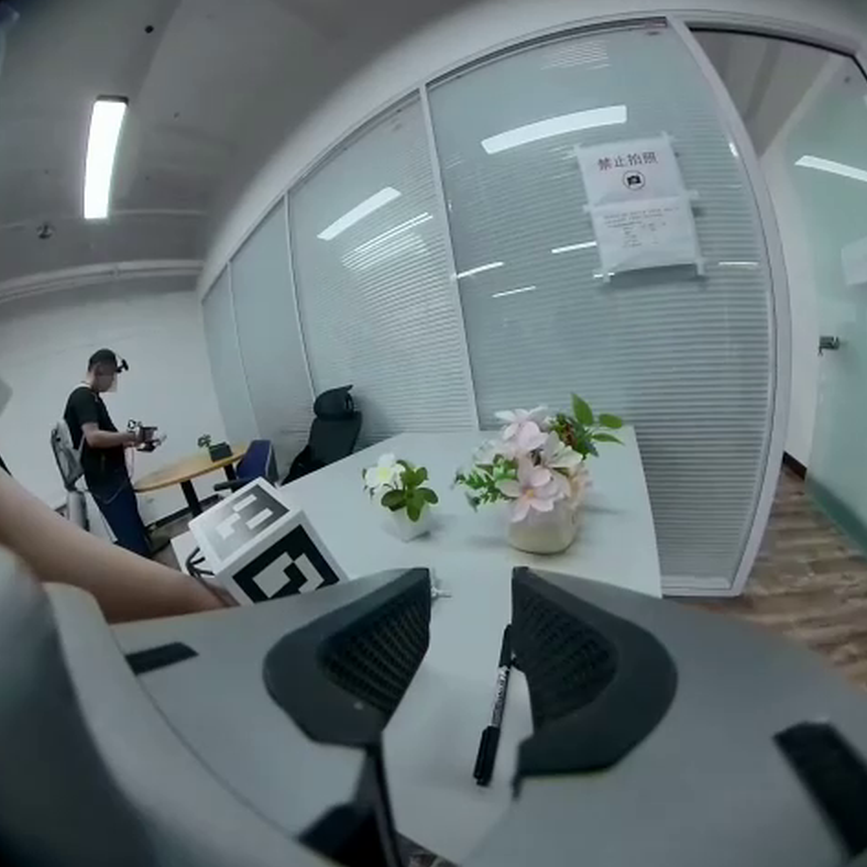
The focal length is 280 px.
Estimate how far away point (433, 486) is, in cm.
66.0
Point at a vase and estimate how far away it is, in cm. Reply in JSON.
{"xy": [543, 534], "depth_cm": 35.3}
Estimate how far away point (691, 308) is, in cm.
68.4
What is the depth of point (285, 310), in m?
1.552
